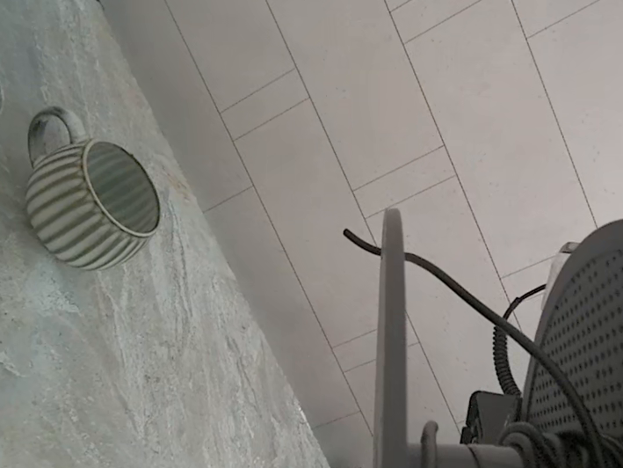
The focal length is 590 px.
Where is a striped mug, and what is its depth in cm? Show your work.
Location: (94, 208)
Edges: (44, 244), (114, 144)
Size in pixels = √((114 - 44)² + (244 - 144)²) = 122 px
Physical size ≈ 9.8 cm
Depth = focal length · physical size / size in pixels = 590 · 9.8 / 122 = 47.4 cm
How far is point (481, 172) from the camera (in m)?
0.739
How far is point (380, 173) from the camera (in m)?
0.761
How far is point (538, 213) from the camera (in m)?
0.740
